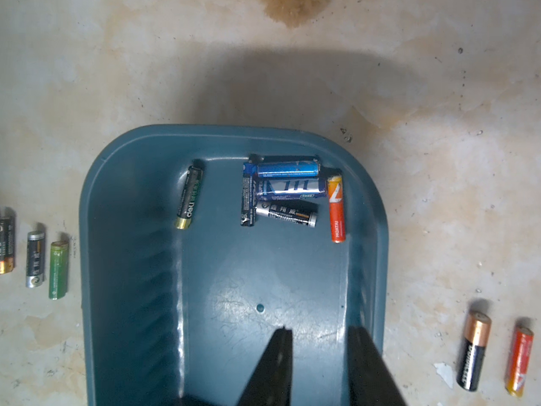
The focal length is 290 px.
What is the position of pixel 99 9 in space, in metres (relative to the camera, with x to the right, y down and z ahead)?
(-0.123, -0.132, 0.217)

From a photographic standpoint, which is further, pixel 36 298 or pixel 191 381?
pixel 36 298

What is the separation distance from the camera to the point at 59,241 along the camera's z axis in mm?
258

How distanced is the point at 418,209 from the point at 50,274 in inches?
11.30

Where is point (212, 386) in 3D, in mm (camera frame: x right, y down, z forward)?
(-43, 134, 243)

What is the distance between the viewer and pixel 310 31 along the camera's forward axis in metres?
0.18

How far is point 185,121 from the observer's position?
0.21 m

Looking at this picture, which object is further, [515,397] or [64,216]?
[64,216]

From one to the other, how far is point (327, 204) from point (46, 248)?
9.19 inches

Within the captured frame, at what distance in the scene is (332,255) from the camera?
204 millimetres

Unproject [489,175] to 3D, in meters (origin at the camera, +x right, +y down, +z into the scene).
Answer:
(0.146, -0.017, 0.173)

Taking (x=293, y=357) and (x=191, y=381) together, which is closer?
(x=293, y=357)

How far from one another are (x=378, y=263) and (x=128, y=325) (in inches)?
6.39

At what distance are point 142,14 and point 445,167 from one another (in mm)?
235

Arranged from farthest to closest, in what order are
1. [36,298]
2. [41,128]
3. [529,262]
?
[36,298], [41,128], [529,262]

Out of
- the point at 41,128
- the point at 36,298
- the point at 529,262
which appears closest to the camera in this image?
the point at 529,262

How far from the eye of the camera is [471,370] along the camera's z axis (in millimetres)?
184

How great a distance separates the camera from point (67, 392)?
0.924 feet

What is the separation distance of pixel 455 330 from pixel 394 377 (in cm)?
5.6

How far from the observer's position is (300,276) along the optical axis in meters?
0.21

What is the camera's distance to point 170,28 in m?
0.21

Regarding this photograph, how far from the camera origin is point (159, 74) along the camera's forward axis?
21.4cm

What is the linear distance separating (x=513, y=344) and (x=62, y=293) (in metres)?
0.34
